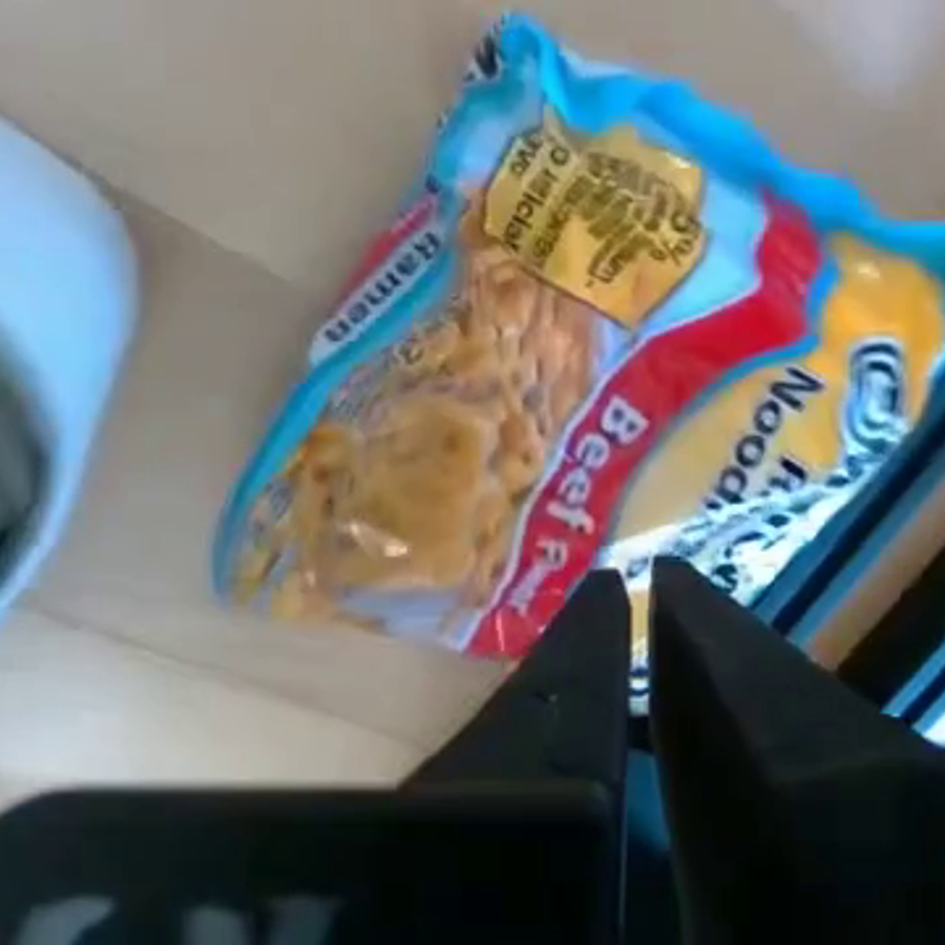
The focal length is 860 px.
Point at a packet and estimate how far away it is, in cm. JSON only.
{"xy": [633, 345], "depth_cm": 14.9}
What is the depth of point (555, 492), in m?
0.16
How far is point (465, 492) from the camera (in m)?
0.15
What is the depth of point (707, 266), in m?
0.15
